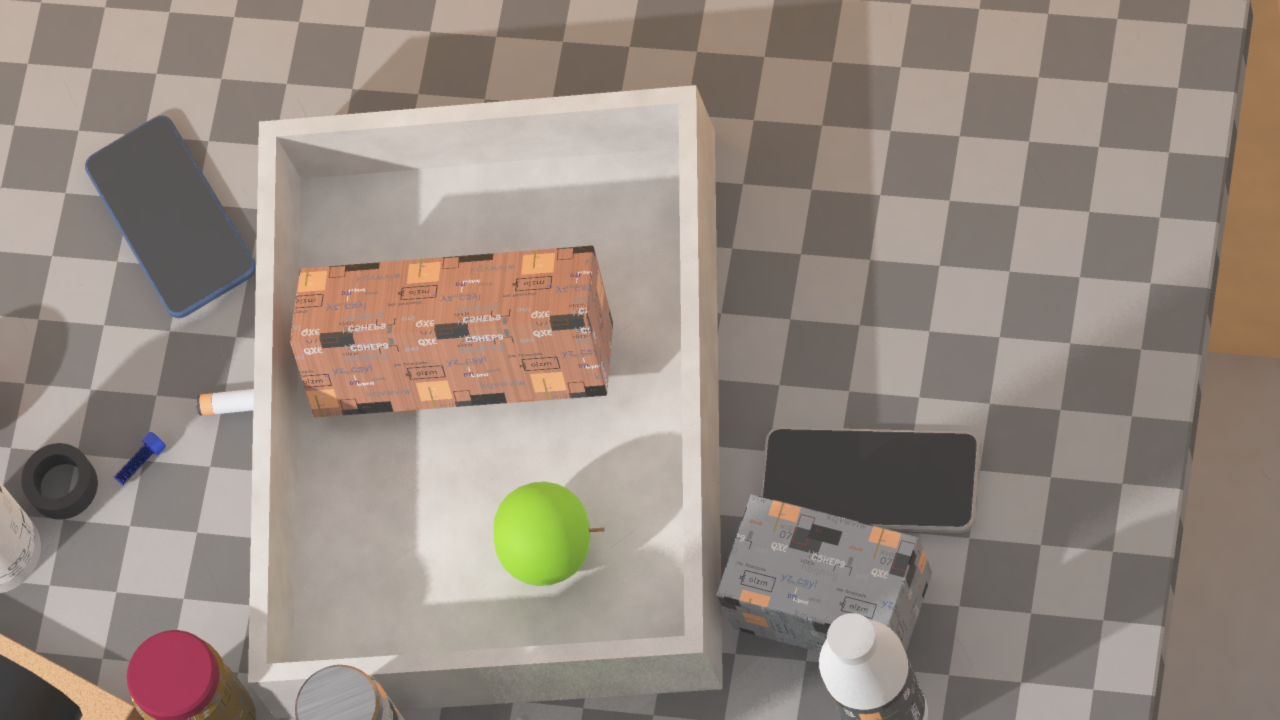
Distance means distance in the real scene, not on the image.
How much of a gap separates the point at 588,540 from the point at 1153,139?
467 millimetres

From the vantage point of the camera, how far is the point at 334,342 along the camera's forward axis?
3.702m

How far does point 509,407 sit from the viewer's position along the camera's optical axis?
3.761 meters

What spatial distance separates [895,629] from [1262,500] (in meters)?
0.892

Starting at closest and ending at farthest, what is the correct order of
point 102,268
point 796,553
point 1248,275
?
1. point 796,553
2. point 102,268
3. point 1248,275

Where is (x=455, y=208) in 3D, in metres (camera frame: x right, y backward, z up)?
(-0.126, -3.822, 0.103)

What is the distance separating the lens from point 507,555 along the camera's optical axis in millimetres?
3663

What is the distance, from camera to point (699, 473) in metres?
3.640

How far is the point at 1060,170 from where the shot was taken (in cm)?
375.5

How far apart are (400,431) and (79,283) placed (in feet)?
0.857

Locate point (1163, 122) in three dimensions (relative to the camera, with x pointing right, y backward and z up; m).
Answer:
(0.351, -3.755, 0.159)

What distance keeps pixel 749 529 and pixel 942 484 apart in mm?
141

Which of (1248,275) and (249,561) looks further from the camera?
(1248,275)

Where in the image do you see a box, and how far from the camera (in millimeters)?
(819,574), 3606 millimeters

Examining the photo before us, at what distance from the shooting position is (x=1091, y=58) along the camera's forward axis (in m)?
3.781

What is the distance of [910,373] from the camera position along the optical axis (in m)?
3.721

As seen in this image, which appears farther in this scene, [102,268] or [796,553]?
[102,268]

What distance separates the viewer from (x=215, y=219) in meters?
3.846
